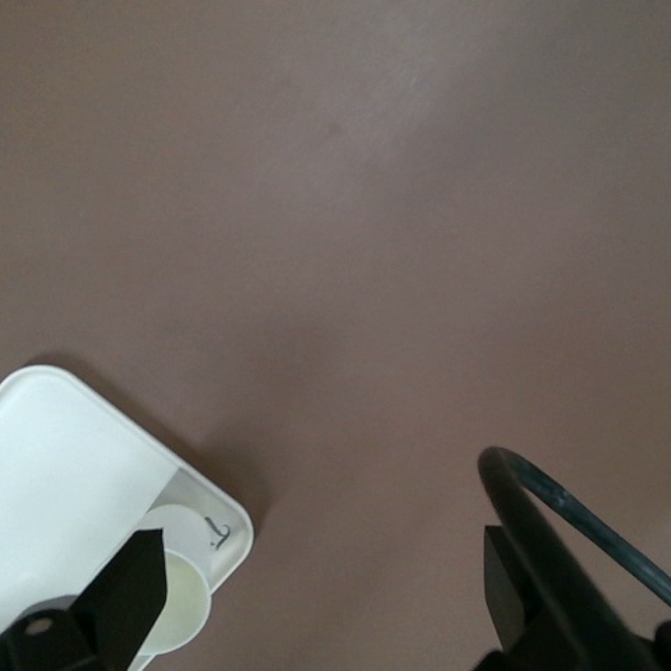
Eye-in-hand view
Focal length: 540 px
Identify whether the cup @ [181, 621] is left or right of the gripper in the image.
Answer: left
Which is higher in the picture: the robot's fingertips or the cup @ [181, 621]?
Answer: the robot's fingertips
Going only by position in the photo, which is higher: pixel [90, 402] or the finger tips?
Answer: pixel [90, 402]
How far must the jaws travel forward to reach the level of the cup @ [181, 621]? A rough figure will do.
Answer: 7in
